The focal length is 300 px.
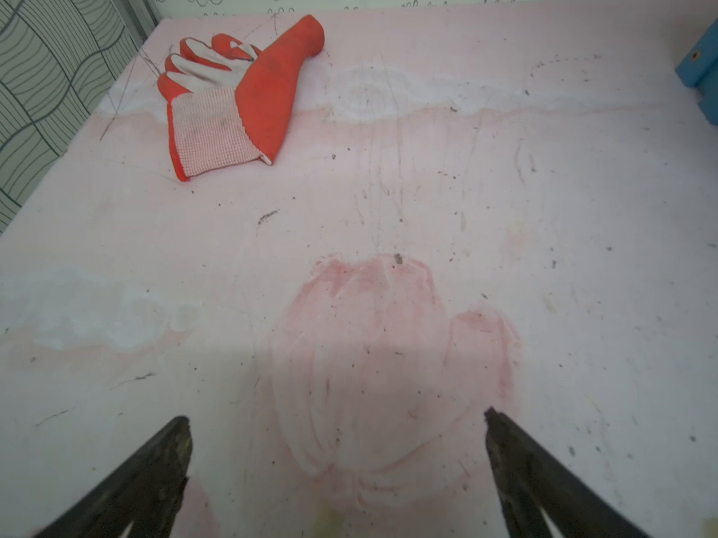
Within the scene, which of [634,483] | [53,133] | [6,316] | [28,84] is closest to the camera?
[634,483]

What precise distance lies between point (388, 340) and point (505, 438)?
0.06 meters

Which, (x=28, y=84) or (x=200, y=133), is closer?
(x=200, y=133)

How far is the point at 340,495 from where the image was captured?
115 millimetres

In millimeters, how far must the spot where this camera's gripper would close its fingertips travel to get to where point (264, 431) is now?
47

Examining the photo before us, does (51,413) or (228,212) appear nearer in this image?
(51,413)

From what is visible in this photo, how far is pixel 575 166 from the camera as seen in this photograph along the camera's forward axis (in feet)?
0.63

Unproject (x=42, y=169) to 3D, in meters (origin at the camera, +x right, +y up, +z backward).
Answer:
(-0.286, 0.084, -0.252)

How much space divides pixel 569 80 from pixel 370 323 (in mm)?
232

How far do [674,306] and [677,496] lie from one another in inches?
2.94

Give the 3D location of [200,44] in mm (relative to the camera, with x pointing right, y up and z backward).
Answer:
(-131, 174, -237)

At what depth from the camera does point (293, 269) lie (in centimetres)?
16.2

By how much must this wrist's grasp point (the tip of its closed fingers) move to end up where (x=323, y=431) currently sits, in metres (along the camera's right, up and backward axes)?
(-0.009, -0.014, -0.029)

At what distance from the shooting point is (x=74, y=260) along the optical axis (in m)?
0.17

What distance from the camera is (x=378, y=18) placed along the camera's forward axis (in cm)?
29.1

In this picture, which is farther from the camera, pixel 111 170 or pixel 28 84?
pixel 28 84

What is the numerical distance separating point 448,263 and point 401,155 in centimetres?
8.0

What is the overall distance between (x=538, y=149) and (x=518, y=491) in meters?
0.18

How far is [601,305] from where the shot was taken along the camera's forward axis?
14.9 centimetres

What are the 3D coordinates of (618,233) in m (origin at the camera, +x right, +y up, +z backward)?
(0.135, 0.017, -0.167)

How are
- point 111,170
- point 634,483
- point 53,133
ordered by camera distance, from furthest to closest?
point 53,133, point 111,170, point 634,483

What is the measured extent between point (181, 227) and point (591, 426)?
0.22 metres

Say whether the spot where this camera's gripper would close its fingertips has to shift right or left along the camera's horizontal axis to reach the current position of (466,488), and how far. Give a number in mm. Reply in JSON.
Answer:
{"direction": "right", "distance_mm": 46}

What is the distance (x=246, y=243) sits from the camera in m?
0.17

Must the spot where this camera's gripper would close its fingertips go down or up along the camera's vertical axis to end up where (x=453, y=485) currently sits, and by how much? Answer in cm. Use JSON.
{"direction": "down", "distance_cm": 2.7}

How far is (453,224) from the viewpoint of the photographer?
17.3cm

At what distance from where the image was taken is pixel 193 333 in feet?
0.48
